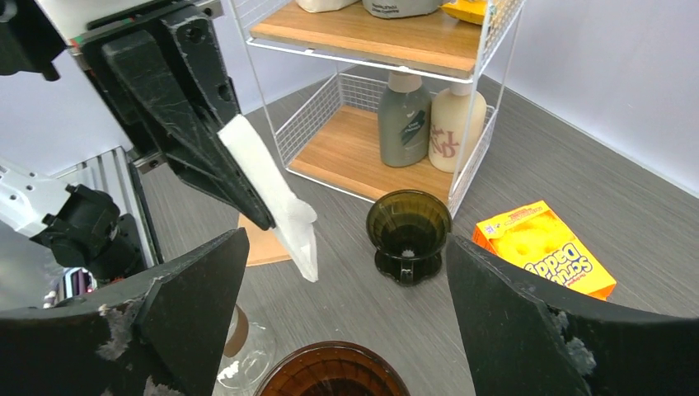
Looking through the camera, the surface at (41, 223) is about 40.8 centimetres away.
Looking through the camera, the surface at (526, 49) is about 66.5 centimetres away.
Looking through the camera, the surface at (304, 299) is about 48.4 centimetres away.
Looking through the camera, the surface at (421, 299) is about 46.4 centimetres away.
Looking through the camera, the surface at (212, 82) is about 19.3 centimetres away.
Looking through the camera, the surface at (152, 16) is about 17.3 centimetres away.
